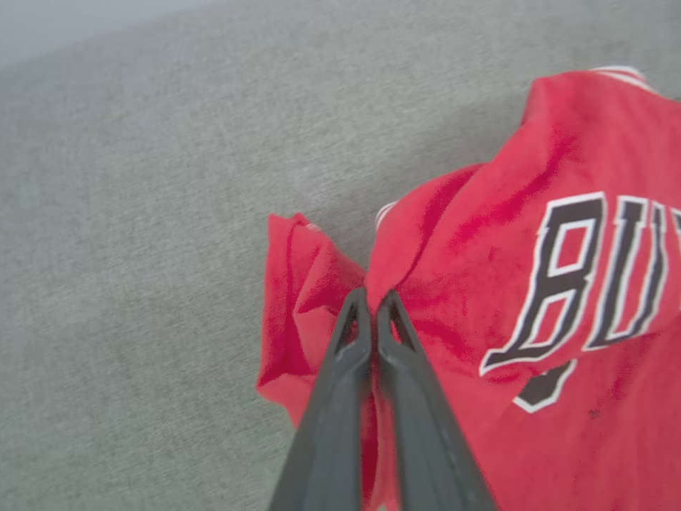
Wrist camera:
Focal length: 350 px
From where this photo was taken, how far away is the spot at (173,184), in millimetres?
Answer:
204 mm, roughly.
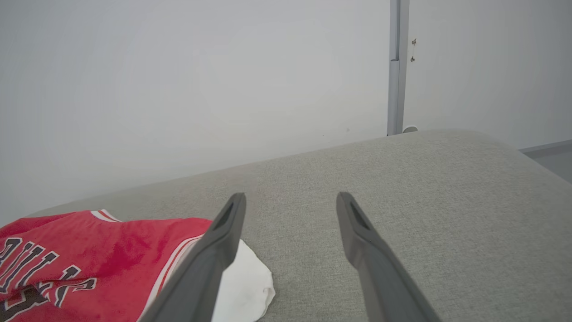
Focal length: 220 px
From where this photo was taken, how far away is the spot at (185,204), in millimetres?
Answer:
369 mm, roughly.
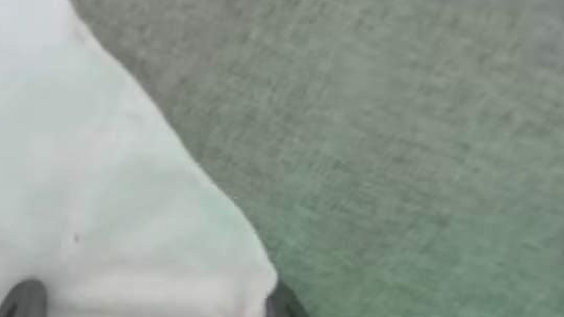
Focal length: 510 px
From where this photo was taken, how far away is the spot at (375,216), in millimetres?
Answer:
92 mm, roughly.
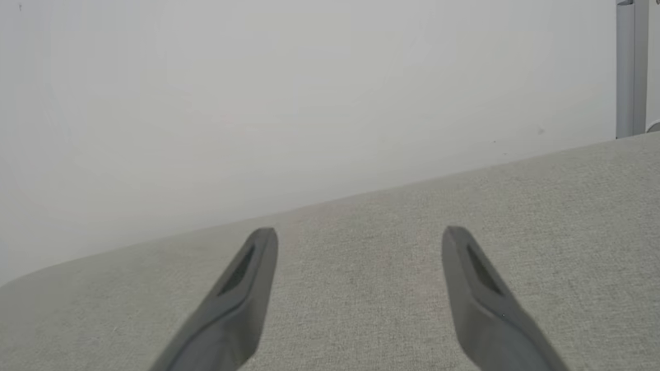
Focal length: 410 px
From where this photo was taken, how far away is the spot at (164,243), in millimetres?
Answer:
555 mm, roughly.
